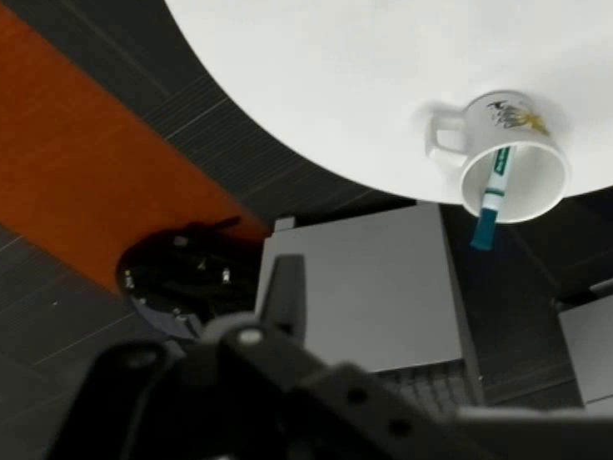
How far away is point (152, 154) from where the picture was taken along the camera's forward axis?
1.611 m

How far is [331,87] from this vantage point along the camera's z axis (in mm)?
554

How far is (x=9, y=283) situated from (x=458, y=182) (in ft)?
6.188

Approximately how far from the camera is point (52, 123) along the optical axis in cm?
155.5

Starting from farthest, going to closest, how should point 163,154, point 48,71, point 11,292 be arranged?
point 11,292, point 163,154, point 48,71

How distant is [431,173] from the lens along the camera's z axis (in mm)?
624

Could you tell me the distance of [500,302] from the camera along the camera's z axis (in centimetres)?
199.2

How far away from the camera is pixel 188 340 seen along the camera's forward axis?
187.2cm

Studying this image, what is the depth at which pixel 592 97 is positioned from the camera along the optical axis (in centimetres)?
55.2

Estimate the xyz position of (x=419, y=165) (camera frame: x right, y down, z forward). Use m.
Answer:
(0.116, -0.066, 0.617)

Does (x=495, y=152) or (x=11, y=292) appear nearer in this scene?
(x=495, y=152)

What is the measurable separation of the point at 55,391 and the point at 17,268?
0.797m

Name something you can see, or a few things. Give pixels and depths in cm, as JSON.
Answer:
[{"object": "cup", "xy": [490, 121], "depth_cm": 50.7}, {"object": "round white table", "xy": [356, 29], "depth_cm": 50.9}]

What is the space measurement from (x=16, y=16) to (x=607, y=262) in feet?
5.643

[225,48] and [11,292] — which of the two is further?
[11,292]

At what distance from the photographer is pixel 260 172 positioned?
1639mm

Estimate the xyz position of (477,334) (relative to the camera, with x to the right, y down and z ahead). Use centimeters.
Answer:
(60.6, 36.9, 213.5)

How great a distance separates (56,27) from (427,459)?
1.482m
